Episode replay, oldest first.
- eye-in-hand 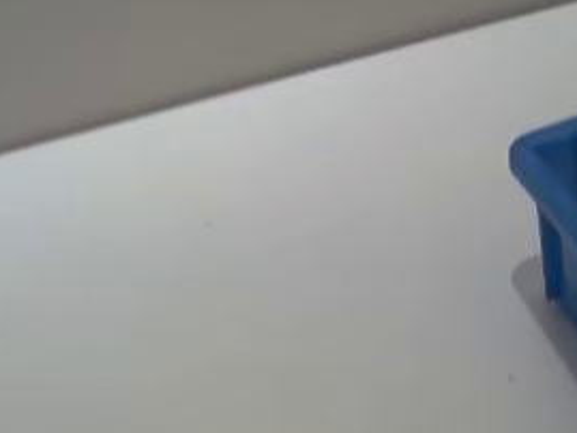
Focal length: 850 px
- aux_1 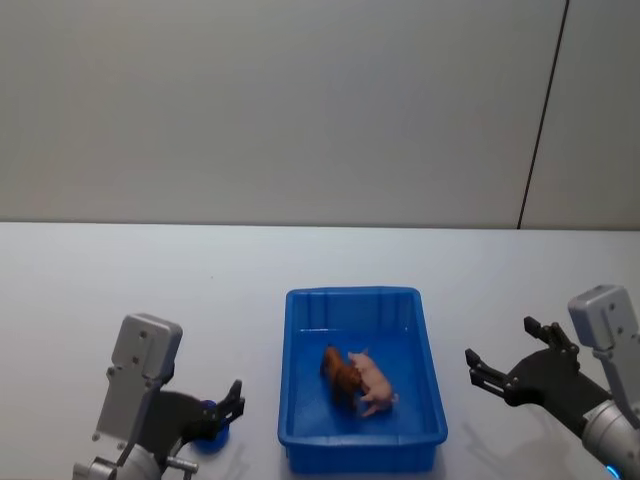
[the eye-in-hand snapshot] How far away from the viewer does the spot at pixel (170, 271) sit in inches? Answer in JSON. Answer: {"answer_in": 16.4}
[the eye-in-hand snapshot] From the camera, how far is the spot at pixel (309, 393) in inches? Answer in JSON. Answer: {"answer_in": 13.2}
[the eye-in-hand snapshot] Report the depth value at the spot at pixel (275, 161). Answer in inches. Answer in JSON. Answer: {"answer_in": 18.7}
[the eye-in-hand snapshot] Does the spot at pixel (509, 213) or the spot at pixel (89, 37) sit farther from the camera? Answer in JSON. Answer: {"answer": "spot at pixel (89, 37)"}
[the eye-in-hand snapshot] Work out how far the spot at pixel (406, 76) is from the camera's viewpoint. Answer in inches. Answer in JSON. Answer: {"answer_in": 20.5}
